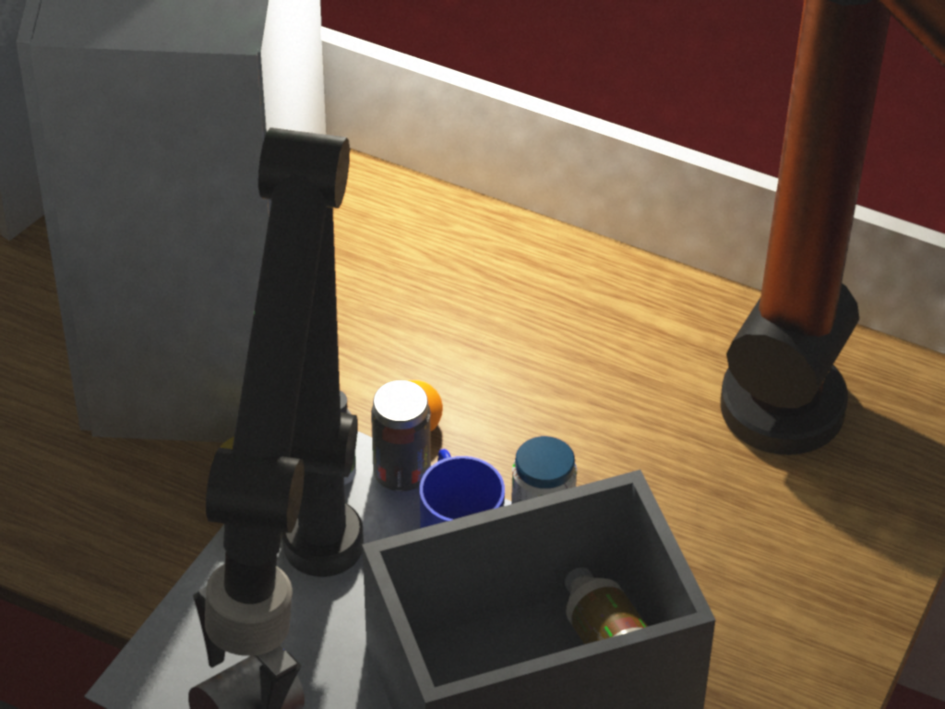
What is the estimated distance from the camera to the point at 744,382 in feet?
9.349

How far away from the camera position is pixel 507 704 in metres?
2.521

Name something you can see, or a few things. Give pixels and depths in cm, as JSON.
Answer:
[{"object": "jar", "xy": [400, 436], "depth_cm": 277.6}]

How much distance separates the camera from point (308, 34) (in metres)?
2.930

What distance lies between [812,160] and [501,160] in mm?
601

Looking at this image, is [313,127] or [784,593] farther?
[313,127]

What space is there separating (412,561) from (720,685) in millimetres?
353

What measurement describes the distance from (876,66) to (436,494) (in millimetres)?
672

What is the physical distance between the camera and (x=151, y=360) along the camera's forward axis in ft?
9.196

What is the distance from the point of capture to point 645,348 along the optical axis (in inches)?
118.12

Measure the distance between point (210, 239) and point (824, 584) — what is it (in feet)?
2.469

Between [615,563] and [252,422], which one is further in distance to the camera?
[615,563]

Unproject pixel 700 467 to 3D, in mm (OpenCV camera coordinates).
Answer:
(255, 126, 2883)

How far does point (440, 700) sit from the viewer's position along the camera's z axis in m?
2.475

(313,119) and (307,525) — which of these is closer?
(307,525)

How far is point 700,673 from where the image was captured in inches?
102.37

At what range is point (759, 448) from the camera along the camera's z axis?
289.4 cm

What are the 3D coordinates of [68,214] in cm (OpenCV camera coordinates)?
(-41.2, -14.3, 263.9)
